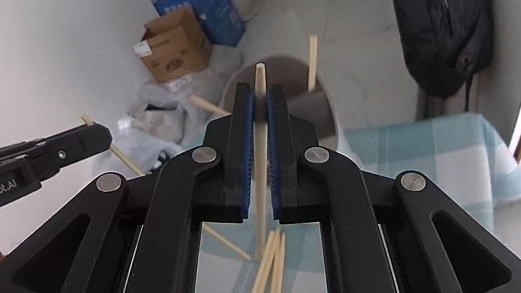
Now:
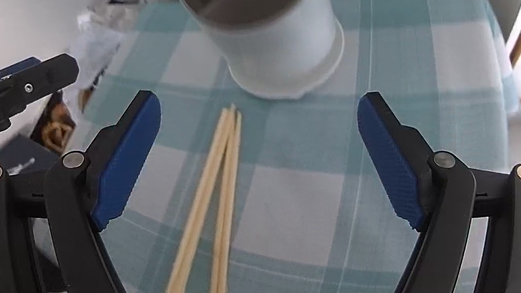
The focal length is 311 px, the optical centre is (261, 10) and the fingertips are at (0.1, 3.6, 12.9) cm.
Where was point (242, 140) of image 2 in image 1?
[286, 252]
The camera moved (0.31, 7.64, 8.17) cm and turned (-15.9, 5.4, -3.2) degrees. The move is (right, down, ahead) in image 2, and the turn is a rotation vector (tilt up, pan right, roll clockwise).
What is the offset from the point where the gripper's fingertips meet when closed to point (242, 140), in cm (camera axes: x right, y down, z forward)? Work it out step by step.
Same point in image 1: (286, 252)
Lens distortion: too large to triangulate
Estimated depth ~ 25.7 cm
Right of the camera ~ -1.6 cm
Down from the camera ~ 11.4 cm
From the fingertips = (right, down, depth) - fingertips = (-1.6, 11.4, 25.7) - (0.1, 3.6, 12.9) = (-1.7, 7.8, 12.8) cm
If I closed now, would that point be between the fingertips? no
